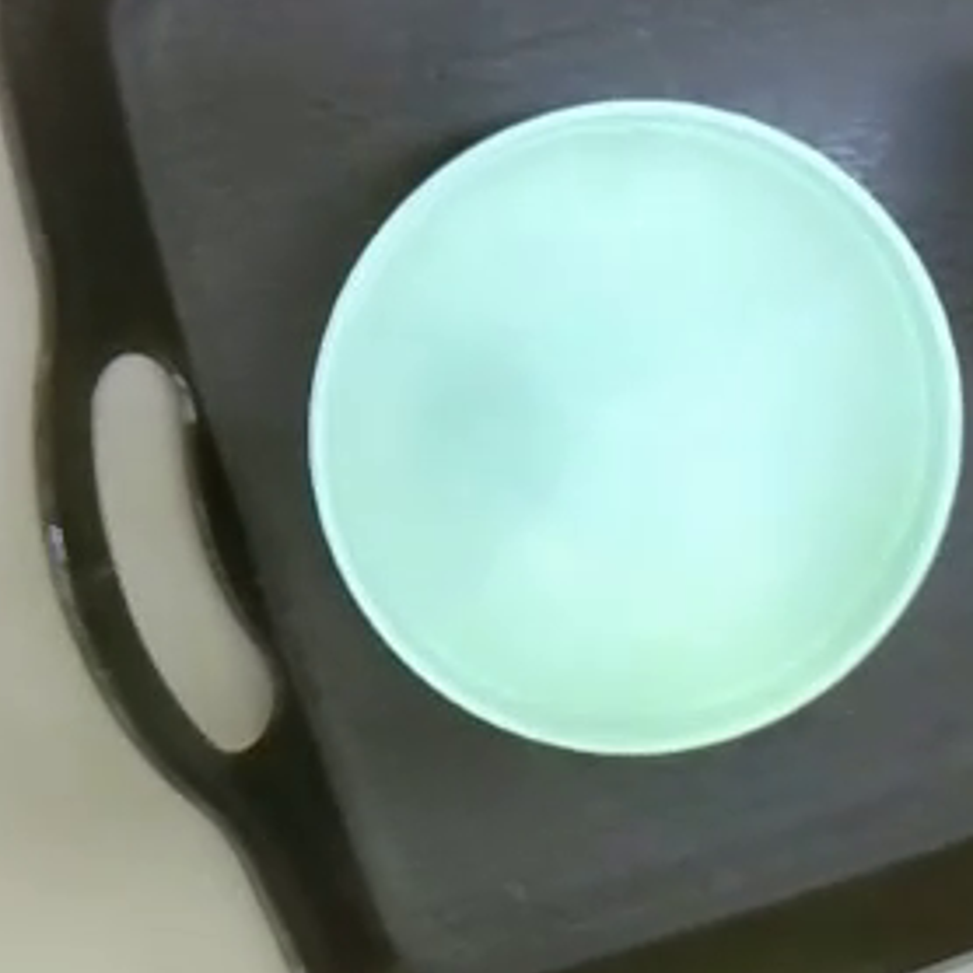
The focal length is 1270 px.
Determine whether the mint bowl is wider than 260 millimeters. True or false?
false

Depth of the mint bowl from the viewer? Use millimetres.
253

